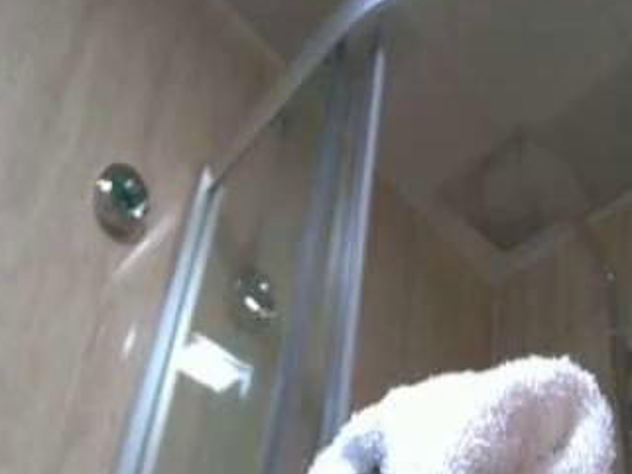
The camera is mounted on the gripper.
Input: point (249, 345) vs point (532, 396), which is further away
Answer in JSON.
Output: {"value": "point (249, 345)"}
Input: nearer the camera? the towel @ (493, 431) or point (52, 221)
Answer in JSON.
Output: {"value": "towel @ (493, 431)"}
Input: quick check: point (284, 355) or point (67, 42) closer to cam? Answer in JSON.
Output: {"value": "point (284, 355)"}
Input: From where this photo was taken, how far away is point (583, 423) in millimeters? Answer in JSON.
Output: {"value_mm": 187}
Input: Taking 500 mm as the threshold, is point (111, 280) beyond it from the camera? Answer in JSON.
Output: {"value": true}
